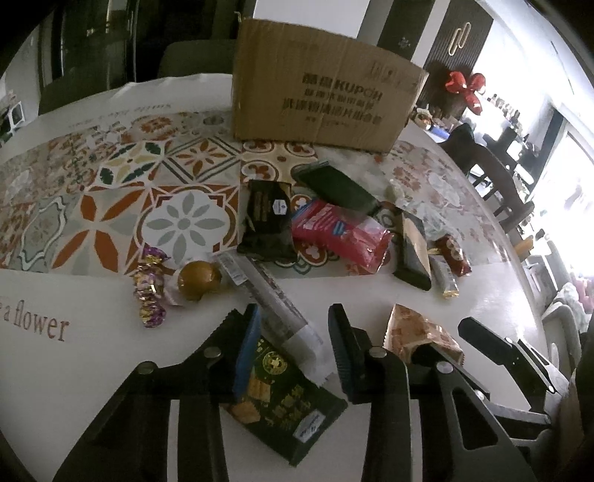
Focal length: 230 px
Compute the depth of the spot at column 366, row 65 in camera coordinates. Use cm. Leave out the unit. 18.2
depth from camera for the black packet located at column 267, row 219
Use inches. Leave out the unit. 6.5
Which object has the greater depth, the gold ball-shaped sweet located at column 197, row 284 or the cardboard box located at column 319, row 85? cardboard box
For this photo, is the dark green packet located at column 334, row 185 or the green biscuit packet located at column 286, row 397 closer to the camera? green biscuit packet
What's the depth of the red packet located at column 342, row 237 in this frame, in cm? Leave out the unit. 15.9
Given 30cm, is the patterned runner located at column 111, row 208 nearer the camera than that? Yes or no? Yes.
